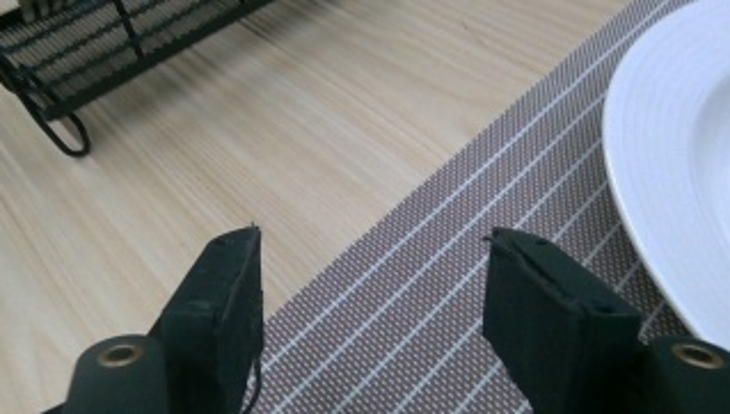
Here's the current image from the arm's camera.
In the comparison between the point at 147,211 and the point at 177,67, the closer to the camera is the point at 147,211.
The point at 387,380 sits 152 millimetres from the camera.
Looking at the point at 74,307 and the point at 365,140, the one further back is the point at 365,140.
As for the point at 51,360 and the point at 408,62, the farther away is the point at 408,62.
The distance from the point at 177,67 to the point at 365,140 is 107 millimetres.
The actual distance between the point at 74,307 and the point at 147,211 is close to 45 millimetres.
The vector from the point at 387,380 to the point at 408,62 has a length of 153 millimetres.
